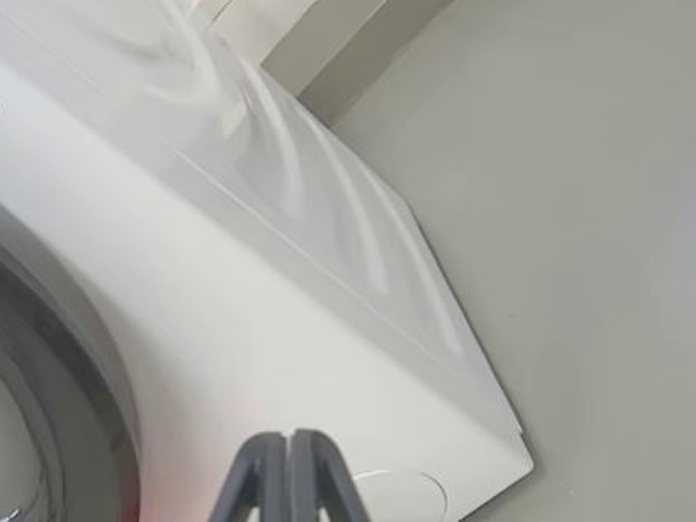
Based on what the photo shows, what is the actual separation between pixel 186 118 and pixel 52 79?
113mm

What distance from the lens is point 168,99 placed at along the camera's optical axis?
1.564ft

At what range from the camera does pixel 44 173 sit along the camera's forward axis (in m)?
0.370

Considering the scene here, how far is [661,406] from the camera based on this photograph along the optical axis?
1.727 ft

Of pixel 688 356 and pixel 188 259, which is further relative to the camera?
pixel 688 356

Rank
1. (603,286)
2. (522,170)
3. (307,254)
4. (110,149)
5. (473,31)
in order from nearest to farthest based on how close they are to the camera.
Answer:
(110,149) < (307,254) < (603,286) < (522,170) < (473,31)

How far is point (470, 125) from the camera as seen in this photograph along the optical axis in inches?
34.60

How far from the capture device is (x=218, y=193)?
43.4cm

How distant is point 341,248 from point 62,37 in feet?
0.728

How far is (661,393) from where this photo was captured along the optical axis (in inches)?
20.96

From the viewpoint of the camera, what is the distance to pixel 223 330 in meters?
0.437

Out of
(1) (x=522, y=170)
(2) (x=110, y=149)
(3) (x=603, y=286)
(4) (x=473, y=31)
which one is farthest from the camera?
(4) (x=473, y=31)

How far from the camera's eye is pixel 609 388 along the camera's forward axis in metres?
0.564

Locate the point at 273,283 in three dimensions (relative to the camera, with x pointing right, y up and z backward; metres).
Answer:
(-0.040, -0.012, -0.428)

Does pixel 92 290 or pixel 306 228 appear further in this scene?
pixel 306 228

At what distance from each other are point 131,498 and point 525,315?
36.0 cm

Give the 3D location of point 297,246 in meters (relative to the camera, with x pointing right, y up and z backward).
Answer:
(-0.030, 0.009, -0.472)

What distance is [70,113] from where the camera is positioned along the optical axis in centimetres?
36.2

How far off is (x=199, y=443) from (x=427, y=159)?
0.511 metres

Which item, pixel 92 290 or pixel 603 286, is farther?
pixel 603 286

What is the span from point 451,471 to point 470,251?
0.895 ft

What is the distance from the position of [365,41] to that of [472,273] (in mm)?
448

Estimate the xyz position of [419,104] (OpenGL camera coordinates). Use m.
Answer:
(0.084, 0.190, -0.995)
